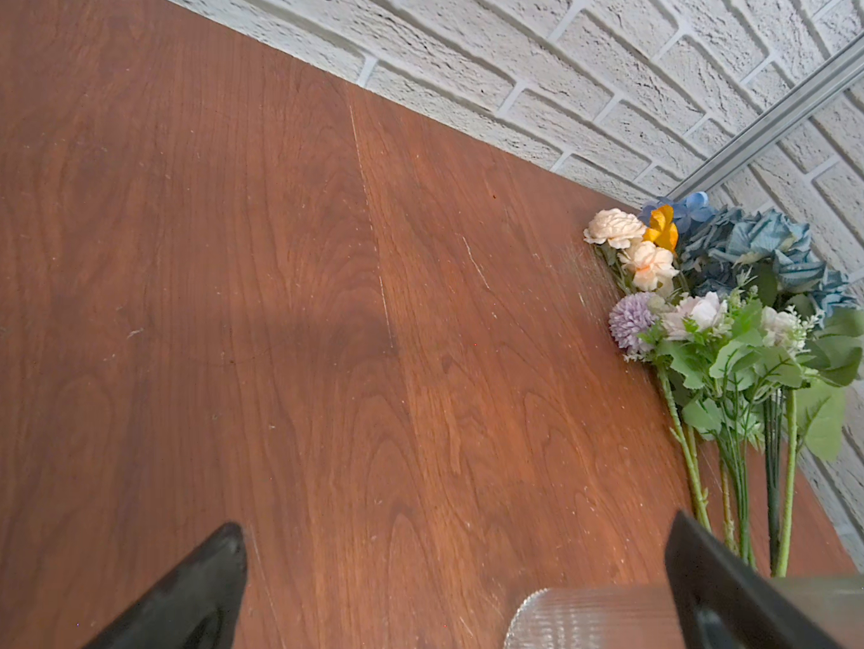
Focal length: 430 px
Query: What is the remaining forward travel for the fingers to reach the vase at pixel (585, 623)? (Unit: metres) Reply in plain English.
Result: Around 0.069 m forward.
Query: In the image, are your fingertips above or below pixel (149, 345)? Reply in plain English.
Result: The fingertips appear below pixel (149, 345) in the image.
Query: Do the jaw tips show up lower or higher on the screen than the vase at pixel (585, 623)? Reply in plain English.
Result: In the photo, the jaw tips appear higher than the vase at pixel (585, 623).
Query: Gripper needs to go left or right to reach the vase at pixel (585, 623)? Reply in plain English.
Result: I'd say right.
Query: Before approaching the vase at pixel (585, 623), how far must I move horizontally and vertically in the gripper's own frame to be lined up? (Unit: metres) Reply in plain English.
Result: It's 0.069 m right and 0.168 m down in the gripper's frame.
